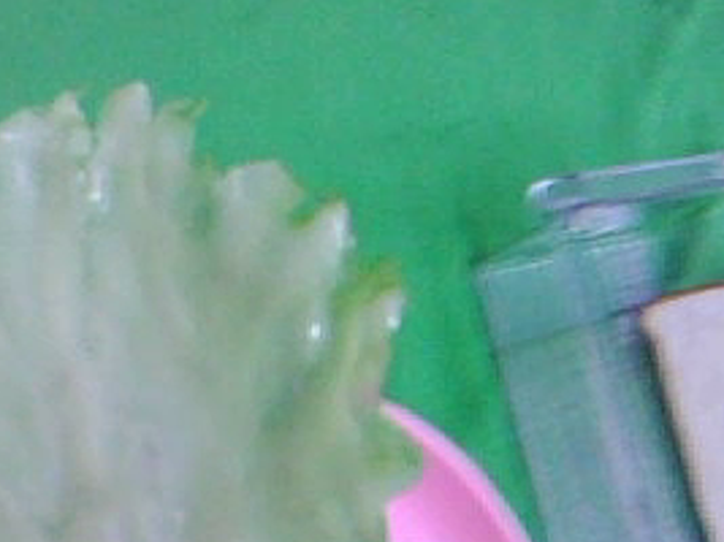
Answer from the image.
Prompt: Could you estimate how far the point at [164, 82] is from the camera in centimetres? Just the number.
Response: 39.2

Prompt: Locate the lettuce and estimate the distance from the camera (centimetres).
Response: [96, 521], 15.4 cm

Prompt: Estimate how far the point at [508, 182] lies from the point at [123, 226] in the physical scene. [centimetres] Just the number.
Response: 35.4

